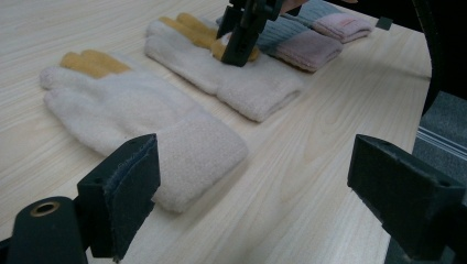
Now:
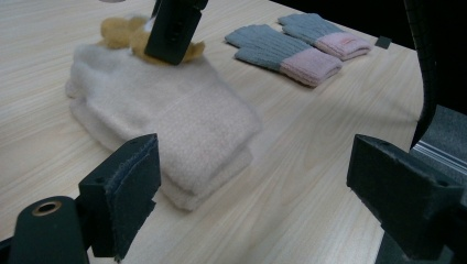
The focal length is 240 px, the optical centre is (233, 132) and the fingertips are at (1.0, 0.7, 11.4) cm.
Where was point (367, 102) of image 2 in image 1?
[370, 87]
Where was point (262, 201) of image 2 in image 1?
[260, 199]
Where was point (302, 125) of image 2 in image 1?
[301, 114]
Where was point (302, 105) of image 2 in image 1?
[301, 91]
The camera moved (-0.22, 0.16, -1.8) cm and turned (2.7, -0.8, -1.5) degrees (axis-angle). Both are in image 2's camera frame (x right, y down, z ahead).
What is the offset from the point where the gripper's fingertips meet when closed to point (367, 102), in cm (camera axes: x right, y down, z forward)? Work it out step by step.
Match in image 1: (370, 87)
Lens distortion: small
Without the rotation = (370, 87) rotated by (-2.7, 0.8, 1.5) degrees = (374, 102)
Parallax in x = 374 - 367 = 7 px, too small to triangulate
Depth by eye ≈ 28.0 cm
Right of the camera = (x - centre x) × depth / focal length = (367 - 233) × 28.0 / 240 = 15.6 cm
Down from the camera = (y - centre y) × depth / focal length = (102 - 132) × 28.0 / 240 = -3.5 cm
From the fingertips = (right, down, depth) - fingertips = (15.6, -3.5, 28.0) - (1.0, 0.7, 11.4) = (14.6, -4.2, 16.6) cm
Between the fingers? no
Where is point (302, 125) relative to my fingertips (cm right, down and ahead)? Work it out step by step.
Match in image 1: (301, 114)
Lens distortion: small
Without the rotation = (301, 114) rotated by (-2.7, 0.8, 1.5) degrees = (305, 127)
Parallax in x = 305 - 302 = 3 px, too small to triangulate
Depth by eye ≈ 24.0 cm
Right of the camera = (x - centre x) × depth / focal length = (302 - 233) × 24.0 / 240 = 6.9 cm
Down from the camera = (y - centre y) × depth / focal length = (125 - 132) × 24.0 / 240 = -0.7 cm
From the fingertips = (right, down, depth) - fingertips = (6.9, -0.7, 24.0) - (1.0, 0.7, 11.4) = (5.9, -1.4, 12.6) cm
Between the fingers? no
